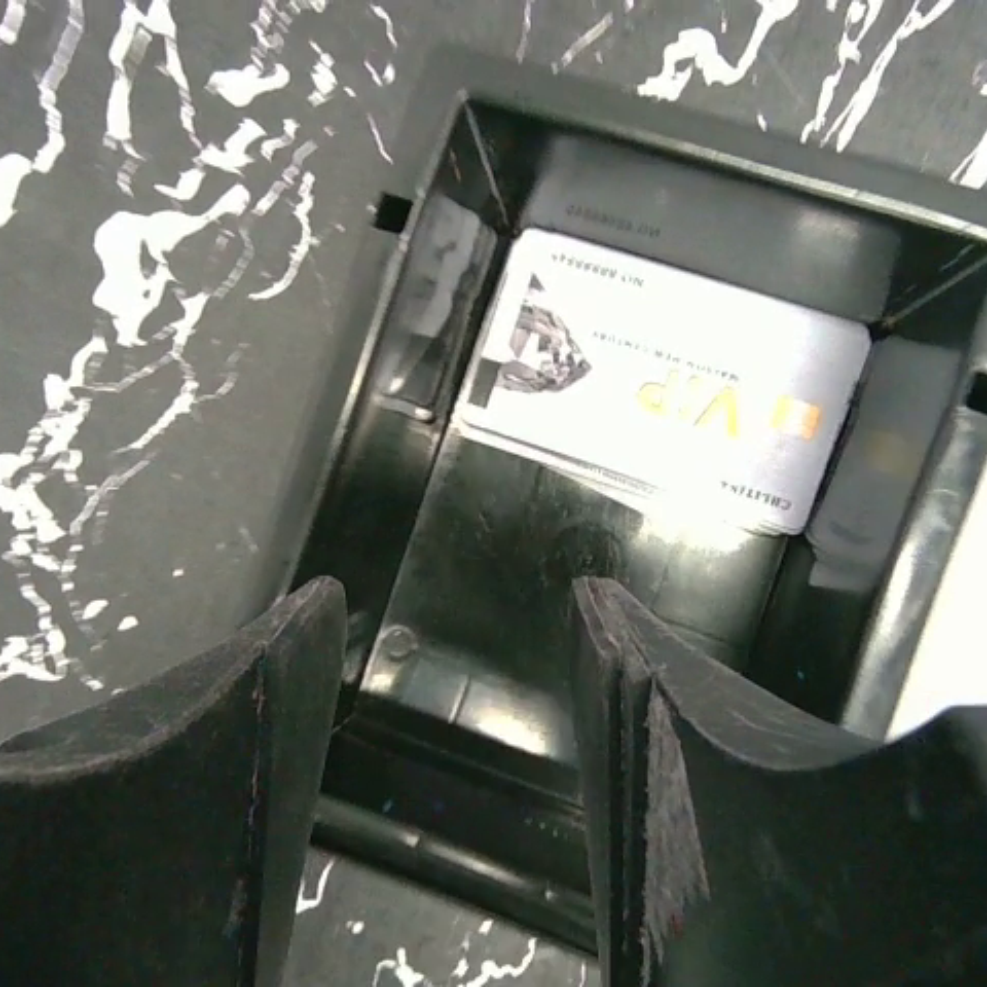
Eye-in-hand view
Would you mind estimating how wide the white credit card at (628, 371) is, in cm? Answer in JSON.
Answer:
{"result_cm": 6.0}
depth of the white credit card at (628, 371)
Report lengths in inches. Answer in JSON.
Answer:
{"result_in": 8.1}
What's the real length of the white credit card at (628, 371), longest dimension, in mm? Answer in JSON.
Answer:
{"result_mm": 93}
